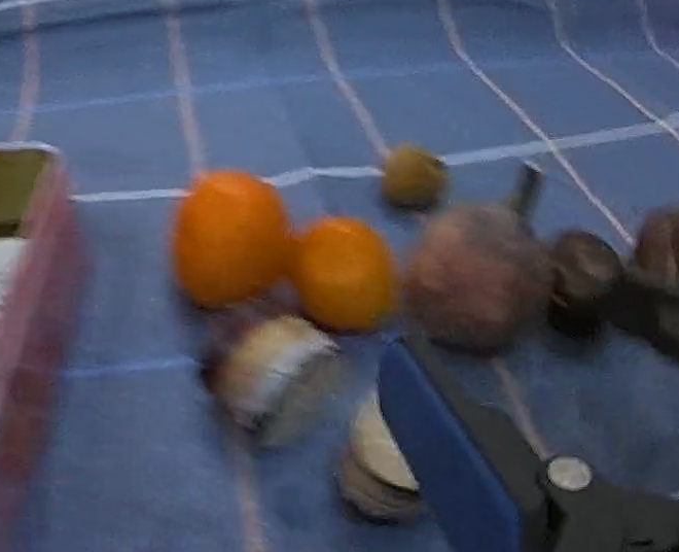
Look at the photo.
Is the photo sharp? No, the photo is blurry and rather dim.
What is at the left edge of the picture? Part of a pinkish-red container
In the actual world, the point at (x=475, y=288) is how far from the small brown fruit at (x=411, y=172)? No need to be exact. 8 cm
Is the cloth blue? Yes, with pale lines.
